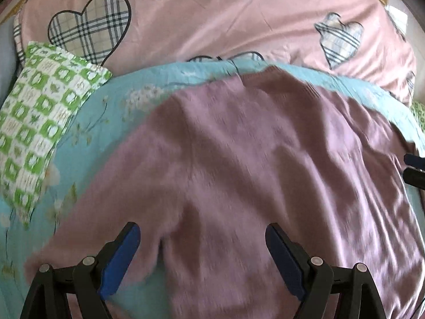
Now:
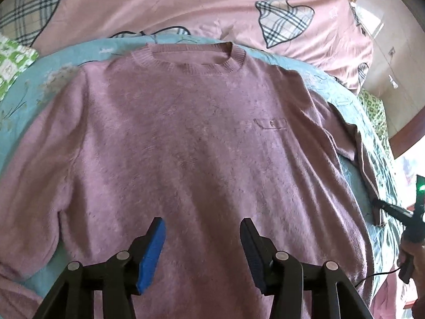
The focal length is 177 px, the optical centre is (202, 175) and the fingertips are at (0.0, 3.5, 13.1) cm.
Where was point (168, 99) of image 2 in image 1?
[261, 126]
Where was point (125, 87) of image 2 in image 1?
[223, 113]
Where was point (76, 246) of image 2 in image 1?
[182, 268]
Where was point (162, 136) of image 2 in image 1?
[260, 163]
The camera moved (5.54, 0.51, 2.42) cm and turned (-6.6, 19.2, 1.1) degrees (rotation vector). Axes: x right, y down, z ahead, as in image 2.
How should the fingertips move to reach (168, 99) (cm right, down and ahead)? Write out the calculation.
Same point in image 1: (261, 126)
Lens distortion: too large to triangulate
Estimated depth ≈ 23.0 cm
Right of the camera ≈ -4.8 cm
Down from the camera ≈ -10.7 cm
Offset = (right, down, depth) − fingertips = (-4.8, -10.7, 23.0) − (0.0, 3.5, 13.1) = (-4.8, -14.2, 9.9) cm
If I closed now, would that point be between the fingertips? no
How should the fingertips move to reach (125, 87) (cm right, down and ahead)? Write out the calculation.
Same point in image 1: (223, 113)
Lens distortion: too large to triangulate
Estimated depth ≈ 22.6 cm
Right of the camera ≈ -11.7 cm
Down from the camera ≈ -13.5 cm
Offset = (right, down, depth) − fingertips = (-11.7, -13.5, 22.6) − (0.0, 3.5, 13.1) = (-11.7, -17.0, 9.5) cm
If I closed now, would that point be between the fingertips? no
